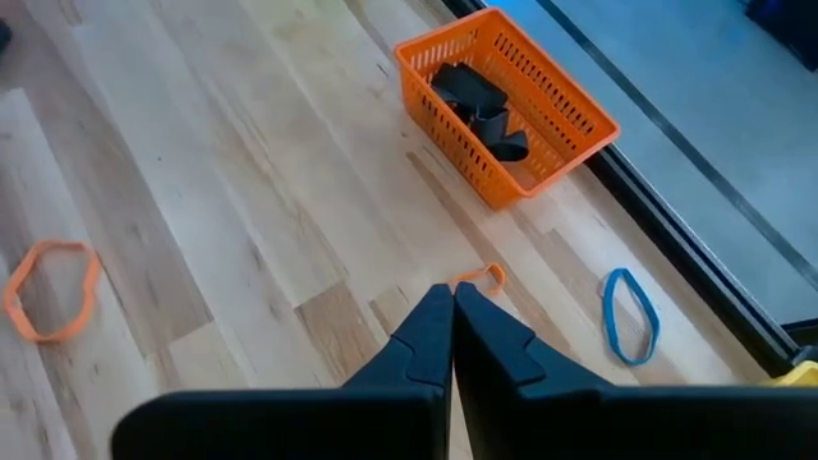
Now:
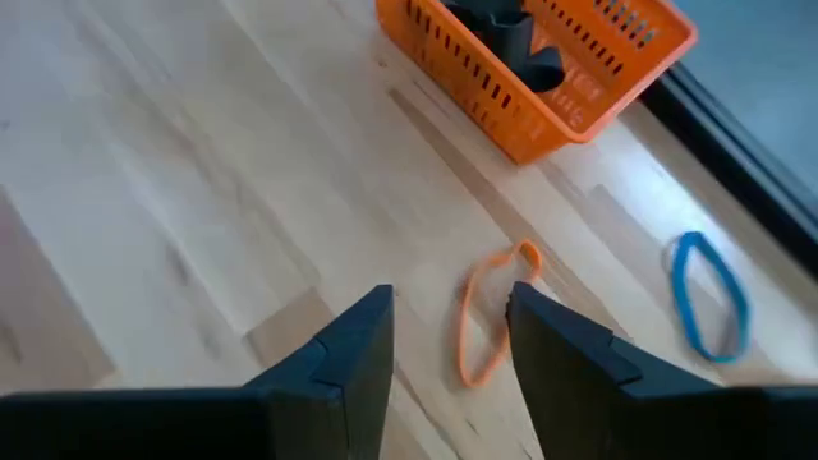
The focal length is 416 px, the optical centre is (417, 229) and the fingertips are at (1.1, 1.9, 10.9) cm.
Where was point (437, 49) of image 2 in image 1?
[441, 128]
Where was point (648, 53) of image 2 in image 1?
[589, 139]
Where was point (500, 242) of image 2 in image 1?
[476, 263]
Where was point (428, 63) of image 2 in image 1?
[436, 136]
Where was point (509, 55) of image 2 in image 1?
[486, 137]
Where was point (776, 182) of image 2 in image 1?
[688, 240]
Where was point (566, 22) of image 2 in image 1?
[538, 112]
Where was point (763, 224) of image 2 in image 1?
[678, 268]
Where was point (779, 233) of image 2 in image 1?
[689, 275]
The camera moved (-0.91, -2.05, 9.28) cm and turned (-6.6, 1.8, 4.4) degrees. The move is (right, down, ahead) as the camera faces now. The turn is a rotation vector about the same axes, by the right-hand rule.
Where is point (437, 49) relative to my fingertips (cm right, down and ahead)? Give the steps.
In image 1: (441, 128)
Lens distortion: small
Without the rotation = (441, 128) rotated by (6.6, -1.8, -4.4) degrees = (419, 75)
Parallax in y = 75 - 49 = 26 px
Pixels from centre = 75 - 229 = -154 px
Depth = (focal length * move down - pixels from centre * move ahead) / parallax = (416 * (-2.05) - (-154) * 9.28) / 26 = (-852.8 - (-1429.12)) / 26 = 576.32 / 26 = 22.2 cm
Right of the camera = (x - centre x) * depth / focal length = (437 - 417) * 22.2 / 416 = 1.1 cm
Down from the camera = (y - centre y) * depth / focal length = (49 - 229) * 22.2 / 416 = -9.6 cm
Offset = (right, down, depth) - fingertips = (1.1, -9.6, 22.2) - (1.1, 1.9, 10.9) = (0.0, -11.5, 11.3) cm
Is that point where the fingertips would close? no
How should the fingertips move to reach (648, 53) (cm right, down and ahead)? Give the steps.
In image 1: (589, 139)
Lens distortion: small
Without the rotation = (589, 139) rotated by (6.6, -1.8, -4.4) degrees = (570, 76)
Parallax in x = 570 - 648 = -78 px
Pixels from centre = 570 - 417 = 153 px
Depth = (focal length * move right - pixels from centre * move ahead) / parallax = (416 * (-0.91) - 153 * 9.28) / (-78) = (-378.56 - 1419.84) / (-78) = -1798.4 / (-78) = 23.1 cm
Right of the camera: about 13.0 cm
Down from the camera: about -9.9 cm
Offset = (right, down, depth) - fingertips = (13.0, -9.9, 23.1) - (1.1, 1.9, 10.9) = (11.9, -11.8, 12.2) cm
Is that point where the fingertips would close? no
